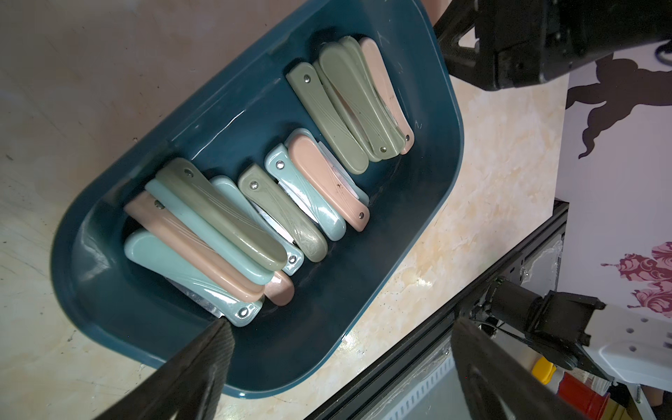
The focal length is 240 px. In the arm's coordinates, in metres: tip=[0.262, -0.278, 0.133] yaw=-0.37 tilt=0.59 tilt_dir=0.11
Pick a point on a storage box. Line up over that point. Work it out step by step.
Storage box: at (110, 308)
Spot straight below the gripper: (274, 256)
Gap right in the image: about -0.084 m
Gap up in the image: about 0.002 m
Image right, in the arm's axes = (cos(yaw), sin(yaw)) = (cos(-0.37), sin(-0.37)) = (0.932, -0.362)
Image up, in the arm's axes = (-sin(yaw), cos(yaw)) = (0.362, 0.932)
Move = gap right * image right + gap up * image up = -0.084 * (0.932, -0.362) + 0.002 * (0.362, 0.932) = (-0.078, 0.032) m
Goal = tip + move = (0.262, -0.278) + (-0.078, 0.032) = (0.184, -0.246) m
Distance to move = sqrt((-0.078)^2 + 0.032^2) = 0.084 m
Lined up already (within 0.02 m)? 0.084 >= 0.02, so no
